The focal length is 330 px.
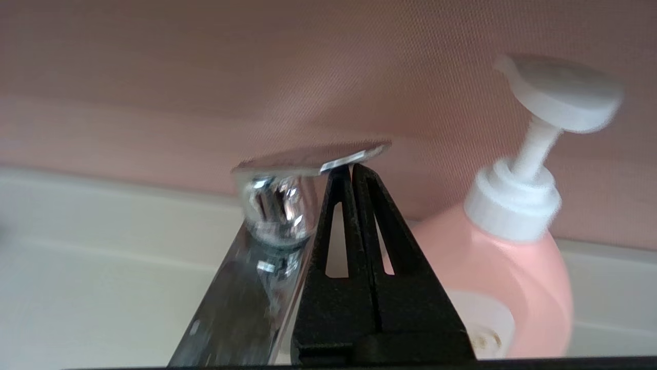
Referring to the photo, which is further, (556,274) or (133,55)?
(133,55)

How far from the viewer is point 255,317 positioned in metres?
0.159

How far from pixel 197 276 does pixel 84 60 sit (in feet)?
0.613

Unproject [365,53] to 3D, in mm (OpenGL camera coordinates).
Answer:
(21, 79, -194)

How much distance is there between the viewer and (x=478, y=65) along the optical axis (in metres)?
0.188

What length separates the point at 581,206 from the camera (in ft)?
0.743

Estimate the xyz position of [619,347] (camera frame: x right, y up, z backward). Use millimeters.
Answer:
(216, -120, -242)

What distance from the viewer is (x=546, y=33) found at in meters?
0.173

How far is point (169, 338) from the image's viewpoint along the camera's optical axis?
24.8cm

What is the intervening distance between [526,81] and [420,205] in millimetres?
152

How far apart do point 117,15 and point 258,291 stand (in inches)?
7.48

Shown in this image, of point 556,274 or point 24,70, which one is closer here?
point 556,274

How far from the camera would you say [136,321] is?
0.257m

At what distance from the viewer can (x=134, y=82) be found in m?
0.228

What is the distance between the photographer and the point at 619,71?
0.581ft

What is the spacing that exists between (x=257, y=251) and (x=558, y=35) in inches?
7.76

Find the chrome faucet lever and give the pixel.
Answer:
[313, 159]

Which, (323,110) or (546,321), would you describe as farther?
(323,110)
